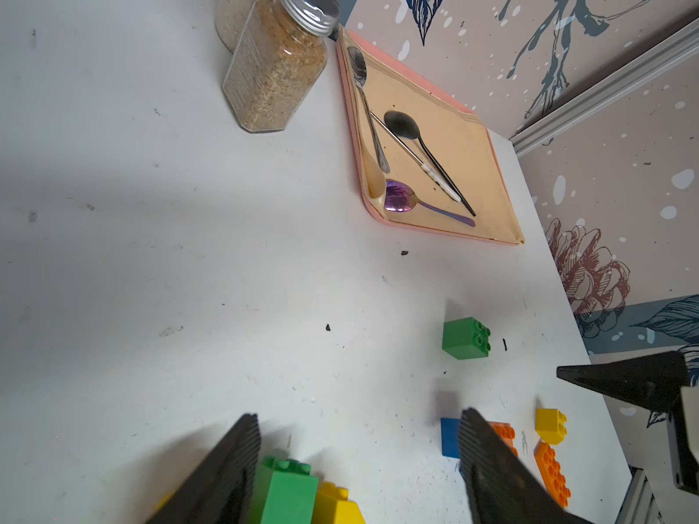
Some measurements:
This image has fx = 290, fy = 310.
The distance from the surface at (187, 218) to the surface at (8, 469) is 0.145 m.
The z-distance from the camera to the surface at (8, 469) is 0.138 m.
Measured from the camera, the surface at (130, 486) is 0.159 m away.
The direct distance between the surface at (130, 486) and the surface at (457, 94) works out to 0.702 m.
The distance between the lens and the surface at (65, 246) is 0.171 m.
From the lens, the surface at (551, 45) is about 0.547 m away.
